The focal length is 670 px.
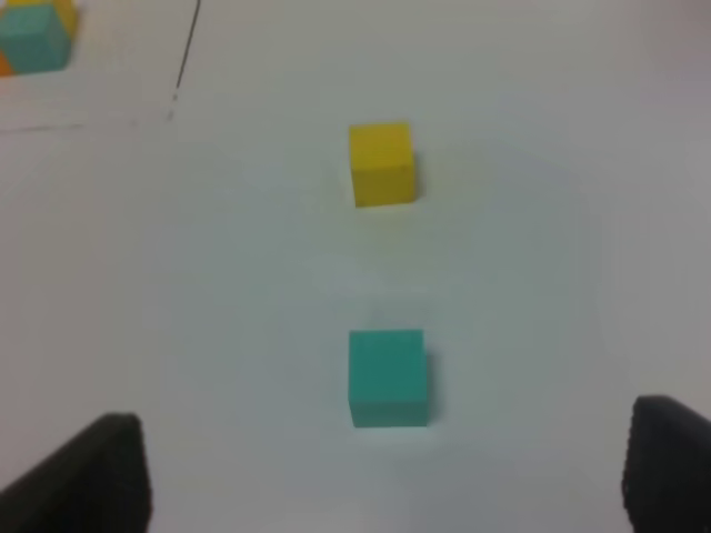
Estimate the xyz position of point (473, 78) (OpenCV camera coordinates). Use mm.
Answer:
(87, -138, 483)

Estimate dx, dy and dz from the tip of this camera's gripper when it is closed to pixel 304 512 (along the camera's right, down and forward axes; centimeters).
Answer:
(-2.7, 8.2, 19.3)

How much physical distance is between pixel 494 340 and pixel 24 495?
29.4 cm

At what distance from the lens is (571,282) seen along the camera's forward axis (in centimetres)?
37.5

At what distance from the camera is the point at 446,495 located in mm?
312

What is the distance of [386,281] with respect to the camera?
0.385 meters

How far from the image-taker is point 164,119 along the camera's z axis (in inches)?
18.98

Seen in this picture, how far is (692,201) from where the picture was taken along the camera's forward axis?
403mm

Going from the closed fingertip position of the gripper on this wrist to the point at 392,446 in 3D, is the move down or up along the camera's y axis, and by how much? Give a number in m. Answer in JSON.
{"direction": "down", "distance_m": 0.055}

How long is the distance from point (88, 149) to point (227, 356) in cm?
20.4

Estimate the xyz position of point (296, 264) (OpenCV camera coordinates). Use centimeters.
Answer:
(-3.4, -0.4, 39.7)

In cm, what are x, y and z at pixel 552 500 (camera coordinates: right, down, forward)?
(9.1, 10.5, 30.8)

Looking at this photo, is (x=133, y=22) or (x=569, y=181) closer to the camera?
(x=569, y=181)

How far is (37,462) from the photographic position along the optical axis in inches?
13.26

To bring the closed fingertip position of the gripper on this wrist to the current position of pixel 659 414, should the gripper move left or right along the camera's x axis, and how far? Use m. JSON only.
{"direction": "right", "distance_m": 0.044}

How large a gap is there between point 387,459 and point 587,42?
34.8 centimetres

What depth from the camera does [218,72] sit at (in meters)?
0.509

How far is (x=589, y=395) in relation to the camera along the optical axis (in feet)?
1.101

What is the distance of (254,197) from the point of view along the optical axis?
0.431 metres

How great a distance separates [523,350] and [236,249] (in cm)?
17.9

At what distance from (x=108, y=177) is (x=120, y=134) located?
0.041 metres

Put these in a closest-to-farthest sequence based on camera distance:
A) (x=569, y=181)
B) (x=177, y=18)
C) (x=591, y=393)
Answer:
(x=591, y=393) < (x=569, y=181) < (x=177, y=18)

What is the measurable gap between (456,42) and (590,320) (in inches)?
9.97

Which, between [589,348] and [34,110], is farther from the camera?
[34,110]

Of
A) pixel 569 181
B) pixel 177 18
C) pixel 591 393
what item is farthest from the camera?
pixel 177 18

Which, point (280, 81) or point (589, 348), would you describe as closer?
point (589, 348)

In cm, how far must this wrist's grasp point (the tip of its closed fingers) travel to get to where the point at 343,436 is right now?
21.9
